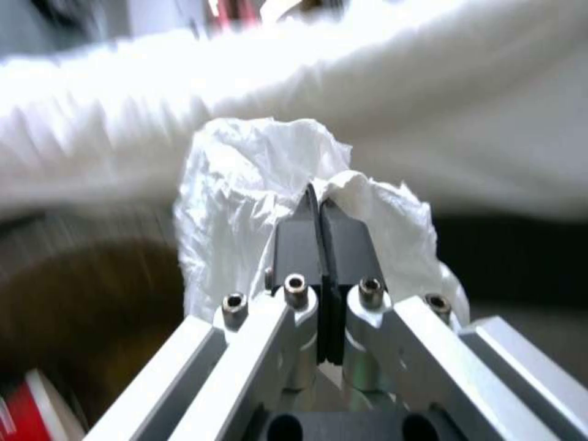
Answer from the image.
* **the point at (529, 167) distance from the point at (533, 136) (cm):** 3.1
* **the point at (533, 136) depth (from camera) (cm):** 40.1
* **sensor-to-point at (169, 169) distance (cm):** 50.7
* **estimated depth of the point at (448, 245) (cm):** 46.6
